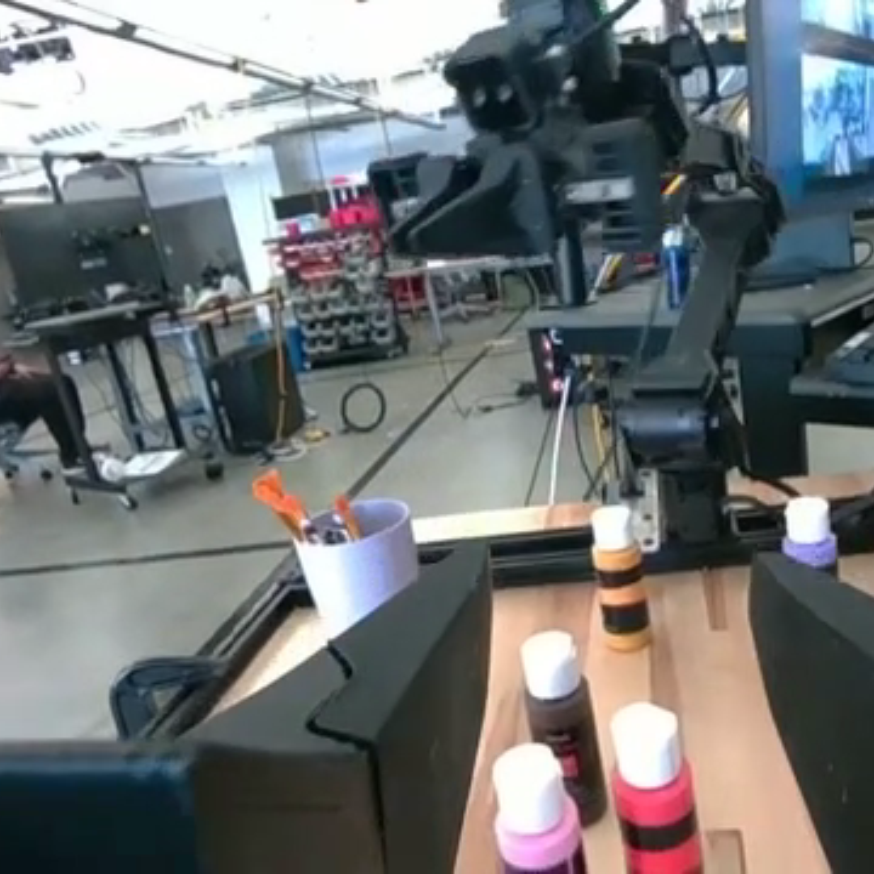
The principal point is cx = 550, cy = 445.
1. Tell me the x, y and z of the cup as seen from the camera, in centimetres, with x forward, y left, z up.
(48.7, 11.9, -7.9)
